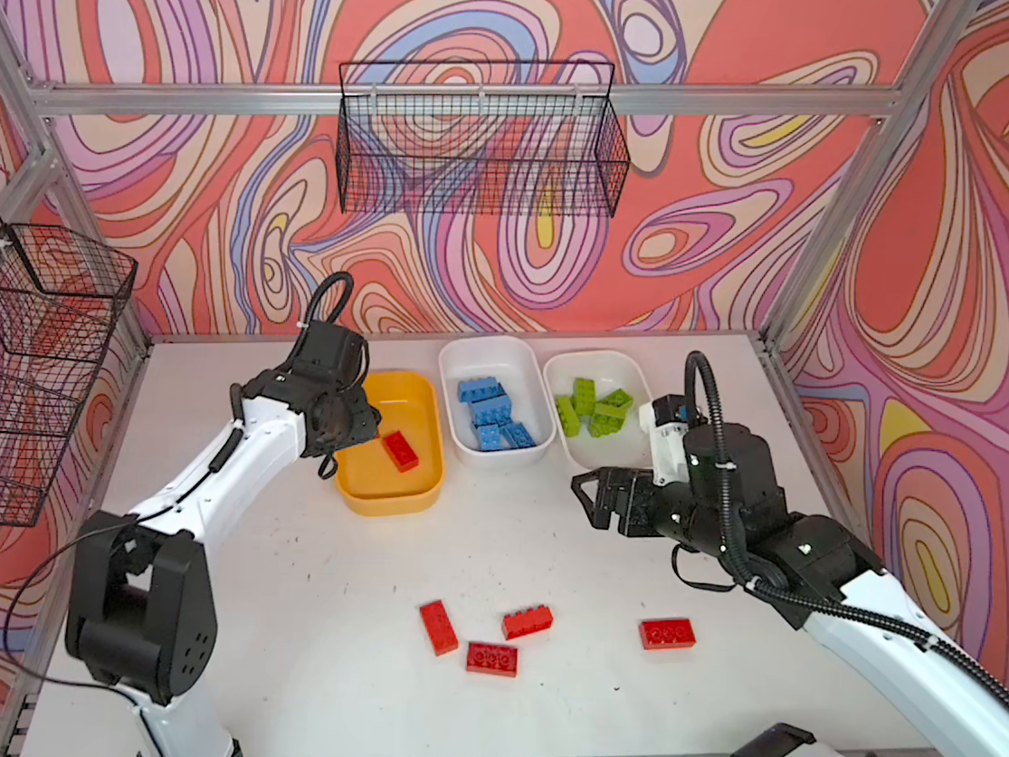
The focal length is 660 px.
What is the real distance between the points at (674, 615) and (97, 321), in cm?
84.2
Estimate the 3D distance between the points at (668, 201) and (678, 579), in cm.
67.4
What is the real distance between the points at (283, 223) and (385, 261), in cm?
18.5
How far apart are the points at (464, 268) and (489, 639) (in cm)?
63.1
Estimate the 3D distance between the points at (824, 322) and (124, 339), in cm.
125.6
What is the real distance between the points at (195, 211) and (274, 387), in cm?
57.4
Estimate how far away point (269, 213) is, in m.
1.093
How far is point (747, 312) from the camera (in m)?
1.273
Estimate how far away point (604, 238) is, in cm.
114.4
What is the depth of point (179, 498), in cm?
51.3
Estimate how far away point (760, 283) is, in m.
1.217
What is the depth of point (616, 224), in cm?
112.4
